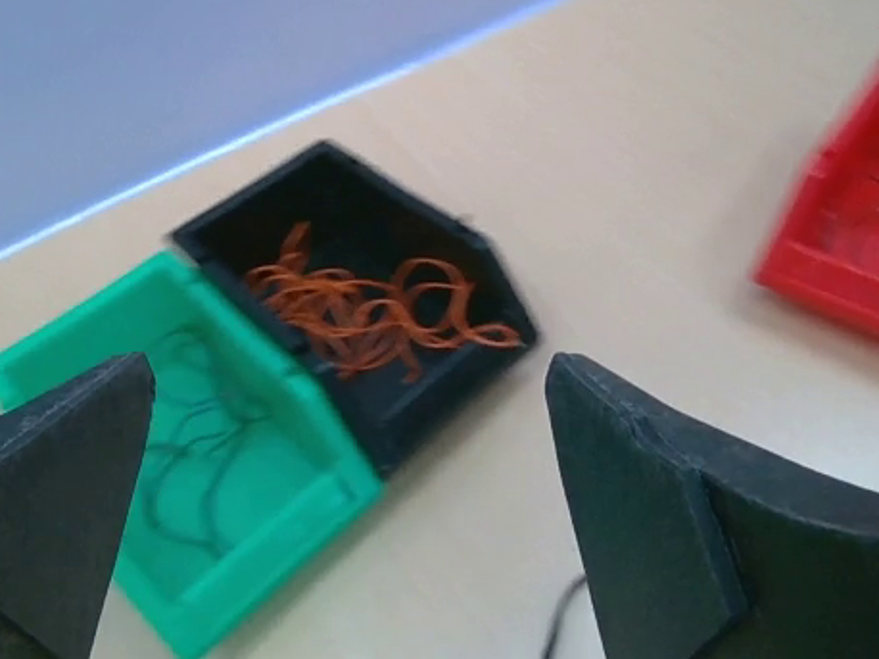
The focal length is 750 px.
(1) How far are the pincers' tips from the glossy black bin at 369,225? Give it in centimeters.
Solution: 32.9
